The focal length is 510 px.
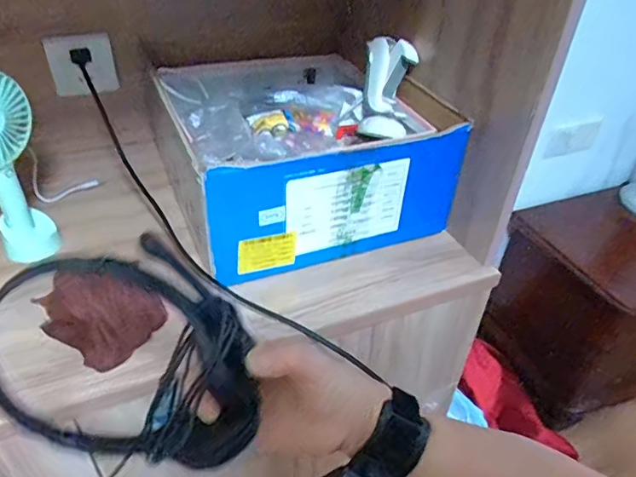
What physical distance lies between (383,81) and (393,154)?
0.16 m

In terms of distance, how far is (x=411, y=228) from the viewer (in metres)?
0.63

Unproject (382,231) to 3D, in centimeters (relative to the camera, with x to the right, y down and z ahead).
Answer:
(7.8, -0.9, 61.6)

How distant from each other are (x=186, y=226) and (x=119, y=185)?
0.15m

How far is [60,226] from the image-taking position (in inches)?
25.16

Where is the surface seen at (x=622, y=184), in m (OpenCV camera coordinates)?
(0.881, -0.157, 1.467)

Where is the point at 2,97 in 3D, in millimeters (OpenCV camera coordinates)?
(-321, -144, 516)

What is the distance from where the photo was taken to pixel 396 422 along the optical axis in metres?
0.34

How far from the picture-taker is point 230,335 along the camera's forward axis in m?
0.28

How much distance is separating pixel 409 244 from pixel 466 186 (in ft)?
0.47

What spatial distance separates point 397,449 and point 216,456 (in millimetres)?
122

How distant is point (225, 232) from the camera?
52.9 cm

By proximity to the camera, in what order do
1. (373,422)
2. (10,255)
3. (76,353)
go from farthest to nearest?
(10,255) → (76,353) → (373,422)

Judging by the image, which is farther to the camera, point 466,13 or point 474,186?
point 474,186

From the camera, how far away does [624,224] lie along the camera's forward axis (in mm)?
1440

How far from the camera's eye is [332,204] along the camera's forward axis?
0.56 m

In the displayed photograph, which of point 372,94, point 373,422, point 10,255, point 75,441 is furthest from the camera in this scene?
point 372,94

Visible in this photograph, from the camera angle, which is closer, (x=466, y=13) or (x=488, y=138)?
(x=466, y=13)

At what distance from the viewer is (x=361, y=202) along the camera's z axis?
578 mm

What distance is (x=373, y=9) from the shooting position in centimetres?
67.2

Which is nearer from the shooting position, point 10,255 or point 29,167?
point 10,255

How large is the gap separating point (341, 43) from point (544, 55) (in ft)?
1.22

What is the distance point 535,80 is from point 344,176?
0.682 feet
